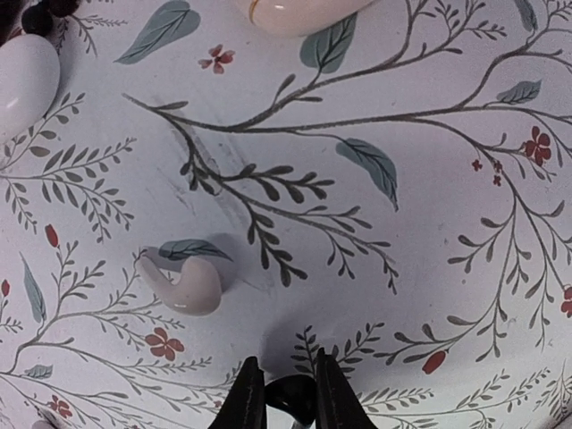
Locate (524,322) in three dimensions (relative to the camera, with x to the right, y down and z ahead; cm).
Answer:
(10.0, 4.6, 9.6)

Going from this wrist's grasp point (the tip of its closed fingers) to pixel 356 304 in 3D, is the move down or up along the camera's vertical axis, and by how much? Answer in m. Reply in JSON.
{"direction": "up", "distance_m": 0.022}

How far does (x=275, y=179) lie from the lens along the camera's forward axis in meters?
0.09

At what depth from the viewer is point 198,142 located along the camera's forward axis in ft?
0.30

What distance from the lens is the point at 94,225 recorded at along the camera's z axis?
96mm

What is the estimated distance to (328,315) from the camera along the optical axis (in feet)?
0.32

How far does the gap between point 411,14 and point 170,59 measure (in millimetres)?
87

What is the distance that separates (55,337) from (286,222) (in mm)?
115

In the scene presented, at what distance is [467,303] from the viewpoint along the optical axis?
96mm

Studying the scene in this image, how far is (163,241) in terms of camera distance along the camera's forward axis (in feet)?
0.31

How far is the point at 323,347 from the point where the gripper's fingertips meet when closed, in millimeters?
14

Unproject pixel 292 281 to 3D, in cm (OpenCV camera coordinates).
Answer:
(0.2, 2.2, 9.6)

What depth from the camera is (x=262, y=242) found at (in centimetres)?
9.5

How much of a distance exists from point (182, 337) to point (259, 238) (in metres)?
0.05

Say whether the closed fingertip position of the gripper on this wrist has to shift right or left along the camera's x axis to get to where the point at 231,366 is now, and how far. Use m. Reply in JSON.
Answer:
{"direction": "left", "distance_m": 0.021}

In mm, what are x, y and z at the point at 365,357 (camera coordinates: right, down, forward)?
(28, 52, 98)

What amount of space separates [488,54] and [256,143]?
0.312ft

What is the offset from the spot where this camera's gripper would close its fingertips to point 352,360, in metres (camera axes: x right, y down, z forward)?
(0.022, 0.000, 0.005)

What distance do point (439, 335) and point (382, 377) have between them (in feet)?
0.09

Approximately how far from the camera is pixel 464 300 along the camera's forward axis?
9.6 centimetres

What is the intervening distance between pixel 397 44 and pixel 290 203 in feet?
0.22

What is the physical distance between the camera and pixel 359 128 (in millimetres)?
92
